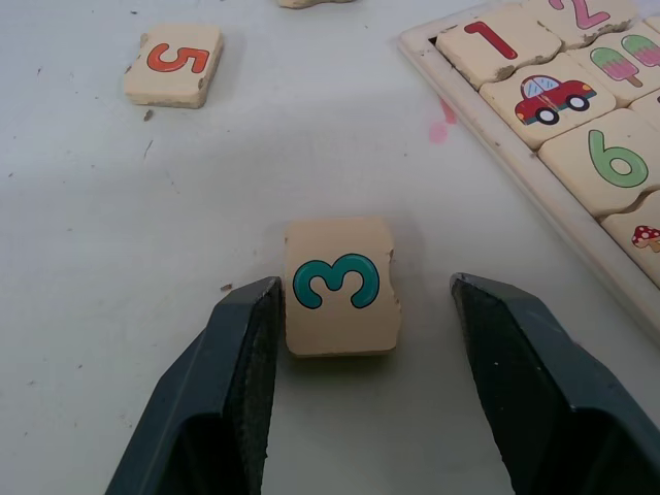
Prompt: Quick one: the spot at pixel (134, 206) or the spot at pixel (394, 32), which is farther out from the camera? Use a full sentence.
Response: Ranking the spot at pixel (394, 32) and the spot at pixel (134, 206) by depth, the farther comes out as the spot at pixel (394, 32).

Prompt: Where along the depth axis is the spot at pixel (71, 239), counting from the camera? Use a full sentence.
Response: The spot at pixel (71, 239) appears at a camera distance of 11.2cm.

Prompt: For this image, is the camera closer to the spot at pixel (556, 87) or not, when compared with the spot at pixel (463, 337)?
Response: no

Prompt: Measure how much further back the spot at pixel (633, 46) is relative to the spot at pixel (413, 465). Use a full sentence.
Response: The additional distance from the camera to the spot at pixel (633, 46), beyond the spot at pixel (413, 465), is 5.1cm.

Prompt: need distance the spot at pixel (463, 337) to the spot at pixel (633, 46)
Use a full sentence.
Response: Measured point to point, the spot at pixel (463, 337) and the spot at pixel (633, 46) are 12.2cm apart.

